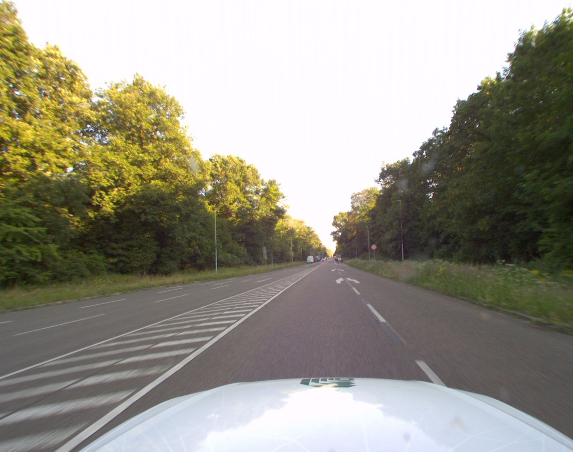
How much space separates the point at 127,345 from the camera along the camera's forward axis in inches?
262

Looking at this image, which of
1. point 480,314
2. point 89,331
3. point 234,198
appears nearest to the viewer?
point 480,314

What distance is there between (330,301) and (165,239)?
1139 inches

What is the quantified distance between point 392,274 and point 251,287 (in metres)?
10.5

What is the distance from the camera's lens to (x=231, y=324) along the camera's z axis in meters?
8.09

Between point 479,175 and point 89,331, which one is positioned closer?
point 89,331

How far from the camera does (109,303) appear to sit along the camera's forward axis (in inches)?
679

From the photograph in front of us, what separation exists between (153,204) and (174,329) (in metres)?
25.8

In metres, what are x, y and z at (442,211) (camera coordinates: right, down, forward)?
(15.03, -1.36, 30.39)

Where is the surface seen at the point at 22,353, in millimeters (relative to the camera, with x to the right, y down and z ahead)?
(-5131, 2498, 6920)

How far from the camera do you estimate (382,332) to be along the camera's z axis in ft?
21.7

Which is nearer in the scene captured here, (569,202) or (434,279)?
(569,202)

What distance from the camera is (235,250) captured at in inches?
2220

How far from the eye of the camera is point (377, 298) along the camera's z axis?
480 inches

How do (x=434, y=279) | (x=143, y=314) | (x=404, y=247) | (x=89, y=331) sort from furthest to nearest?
(x=404, y=247) > (x=434, y=279) > (x=143, y=314) > (x=89, y=331)

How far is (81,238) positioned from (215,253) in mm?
16170

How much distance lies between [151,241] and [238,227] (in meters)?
37.5

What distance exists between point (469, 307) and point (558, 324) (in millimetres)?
4144

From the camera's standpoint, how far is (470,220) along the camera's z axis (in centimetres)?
2256

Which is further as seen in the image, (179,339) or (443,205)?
(443,205)

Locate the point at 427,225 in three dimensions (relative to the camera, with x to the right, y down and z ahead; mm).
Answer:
(15894, -89, 35567)

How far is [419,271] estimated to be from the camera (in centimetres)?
1677

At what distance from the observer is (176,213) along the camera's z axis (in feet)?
108
